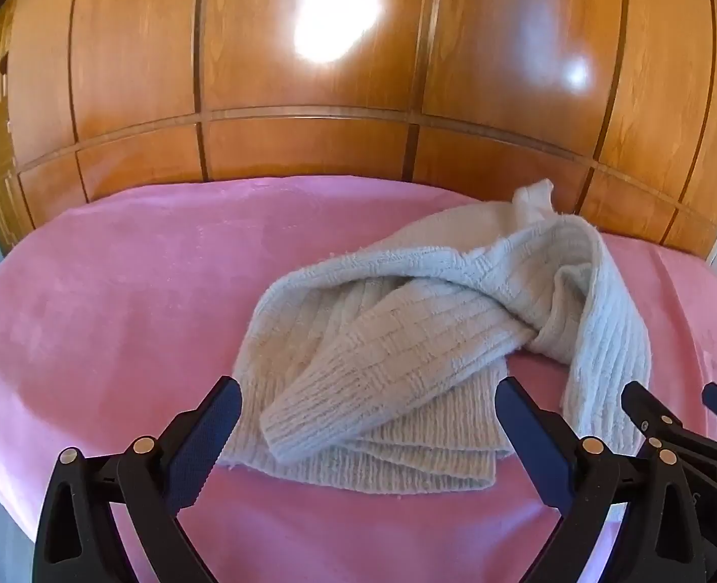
Operator: Please report the distance between the lens and the surface at (495, 101). Roughly is fine. Spell it out.
Robot: forty-four centimetres
Operator: If I drew a straight line from the surface at (495, 101) to the surface at (330, 88), how long would it be? Roughly is fine. Spell it out.
Robot: twenty-nine centimetres
Operator: Could you tell me how far apart the surface at (231, 67) and the surface at (378, 81) really are? Roughly is fine. Spell it out.
Robot: twenty-six centimetres
Operator: distance camera the surface at (184, 348)
Roughly is fine. Spell it out.
Robot: thirty centimetres
Operator: If I'm looking through this camera, how far away is the surface at (405, 75)? Roughly is fine. Spell it out.
Robot: forty-three centimetres
Operator: What's the range from the camera to the surface at (330, 88)? Roughly is fine. Spell it out.
Robot: forty-five centimetres
